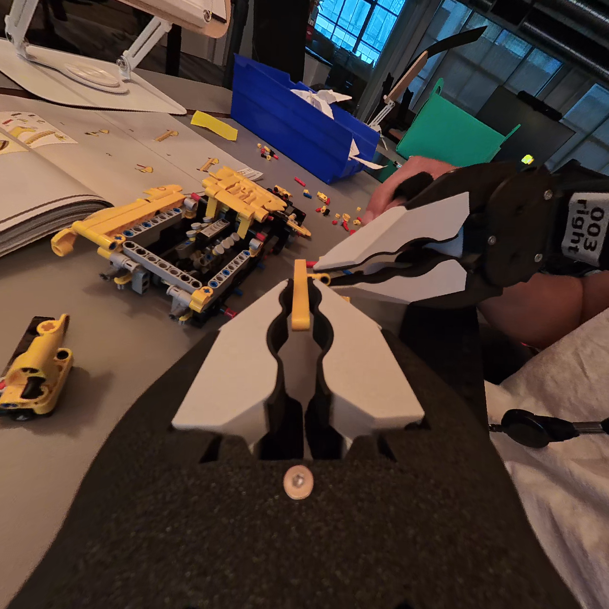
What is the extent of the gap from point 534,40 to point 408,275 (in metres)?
6.997

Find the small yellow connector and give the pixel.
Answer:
[321,278]

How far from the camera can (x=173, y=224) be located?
0.675 ft

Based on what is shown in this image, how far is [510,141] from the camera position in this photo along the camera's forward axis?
4.625 m

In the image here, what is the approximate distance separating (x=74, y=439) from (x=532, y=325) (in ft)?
1.528

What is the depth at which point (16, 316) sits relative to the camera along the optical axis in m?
0.149

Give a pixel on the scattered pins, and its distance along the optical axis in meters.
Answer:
[329,211], 0.444 meters

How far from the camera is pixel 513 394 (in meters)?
0.307

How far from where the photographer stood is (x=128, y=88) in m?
0.416

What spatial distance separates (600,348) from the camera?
26.0 centimetres

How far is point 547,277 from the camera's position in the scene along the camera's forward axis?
32.5 cm

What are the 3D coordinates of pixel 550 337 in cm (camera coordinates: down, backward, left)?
(4.3, -33.5, -32.2)

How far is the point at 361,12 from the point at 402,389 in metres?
7.591

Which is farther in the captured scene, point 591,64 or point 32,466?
point 591,64

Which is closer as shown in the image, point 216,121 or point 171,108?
point 171,108

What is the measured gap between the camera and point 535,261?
174mm

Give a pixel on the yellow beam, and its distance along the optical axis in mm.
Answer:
(300,296), 131 mm

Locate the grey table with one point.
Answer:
(99,445)

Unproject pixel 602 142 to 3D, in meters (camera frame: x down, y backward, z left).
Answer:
(-2.934, -4.639, -5.416)

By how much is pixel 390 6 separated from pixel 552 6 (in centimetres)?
274.4

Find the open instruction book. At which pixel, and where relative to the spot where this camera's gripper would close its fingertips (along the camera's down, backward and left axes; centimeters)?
(49, 184), offset (-7.3, -3.4, 18.6)

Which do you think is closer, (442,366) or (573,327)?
(442,366)

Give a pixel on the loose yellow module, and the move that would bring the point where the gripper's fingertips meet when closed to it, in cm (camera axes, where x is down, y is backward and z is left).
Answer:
(36, 372), offset (4.4, 4.3, 11.5)
